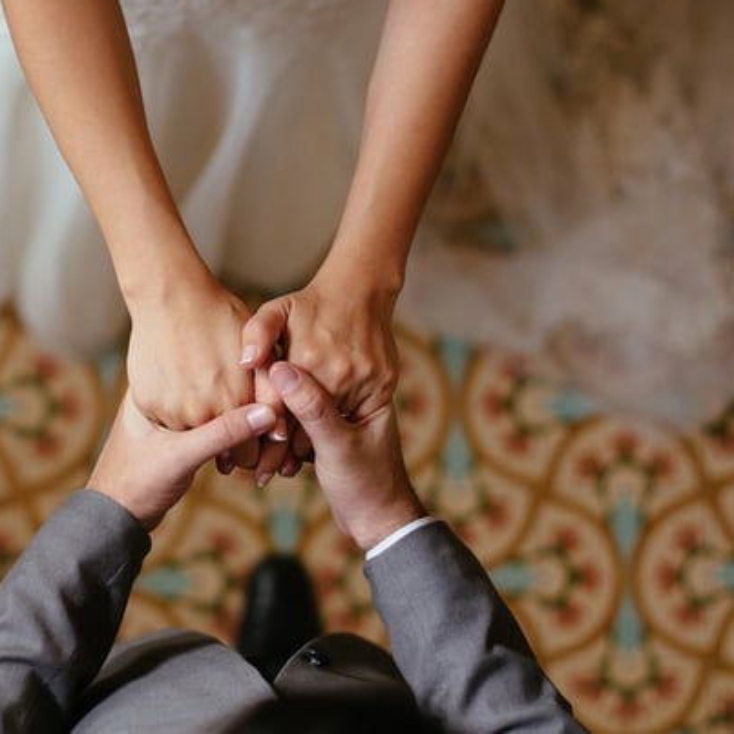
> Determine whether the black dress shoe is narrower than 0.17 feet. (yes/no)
no
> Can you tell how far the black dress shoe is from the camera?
8.5 feet
